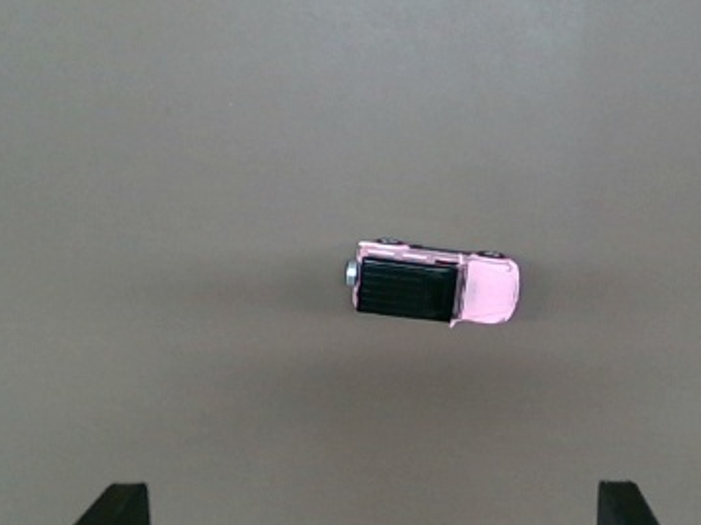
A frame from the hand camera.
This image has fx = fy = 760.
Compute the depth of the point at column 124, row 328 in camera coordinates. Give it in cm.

Estimated at 63.5 cm.

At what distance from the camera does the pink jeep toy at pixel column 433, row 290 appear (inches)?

I'd estimate 21.9 in.

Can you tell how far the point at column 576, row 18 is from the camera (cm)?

The camera is 55.3 cm from the point at column 576, row 18.

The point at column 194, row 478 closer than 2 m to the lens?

yes

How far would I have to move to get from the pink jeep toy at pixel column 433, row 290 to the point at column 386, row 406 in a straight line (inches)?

Roughly 4.8 in.

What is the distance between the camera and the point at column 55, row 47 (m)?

It's about 0.597 m away.

